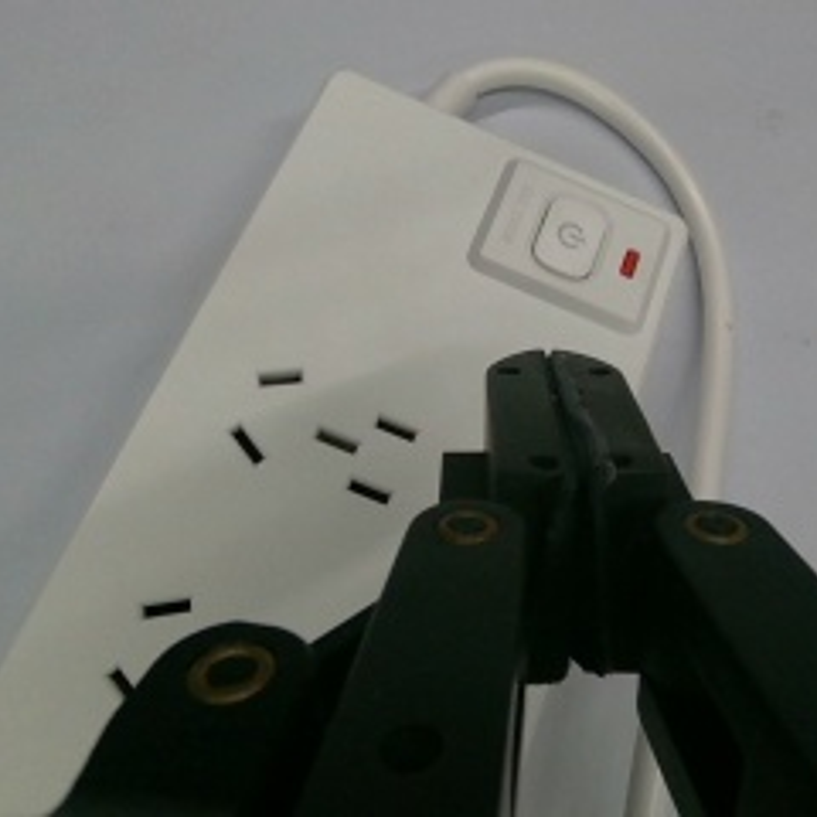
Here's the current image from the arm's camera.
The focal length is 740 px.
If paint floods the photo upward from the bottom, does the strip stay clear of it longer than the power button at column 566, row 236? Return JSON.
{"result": "no"}
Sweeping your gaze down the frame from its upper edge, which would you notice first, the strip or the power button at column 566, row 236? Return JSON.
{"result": "the power button"}
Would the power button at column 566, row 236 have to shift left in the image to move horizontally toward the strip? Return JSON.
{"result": "yes"}
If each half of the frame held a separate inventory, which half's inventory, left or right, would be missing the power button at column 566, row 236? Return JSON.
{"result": "left"}
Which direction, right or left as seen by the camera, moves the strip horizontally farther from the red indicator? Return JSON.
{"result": "left"}
